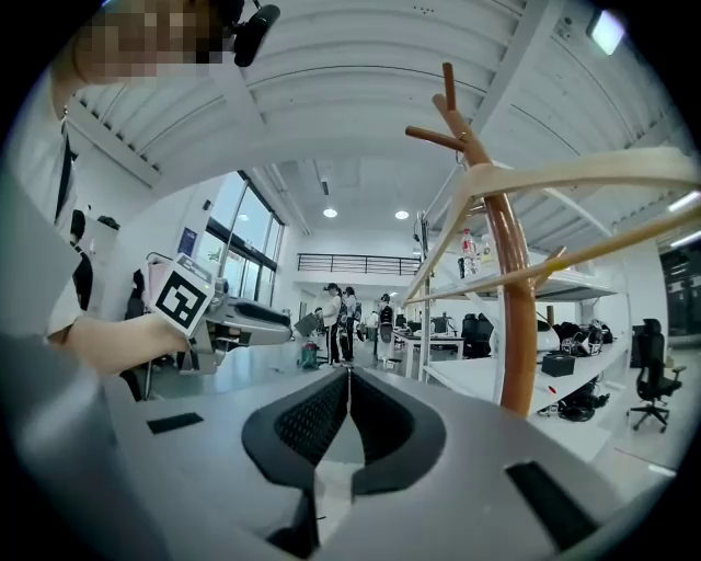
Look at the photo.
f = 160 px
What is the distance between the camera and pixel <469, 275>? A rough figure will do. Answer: 0.58 m
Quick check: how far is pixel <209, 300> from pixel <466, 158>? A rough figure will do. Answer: 0.38 m
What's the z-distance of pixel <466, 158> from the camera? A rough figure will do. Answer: 0.17 m
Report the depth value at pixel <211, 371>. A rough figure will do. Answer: 0.19 m
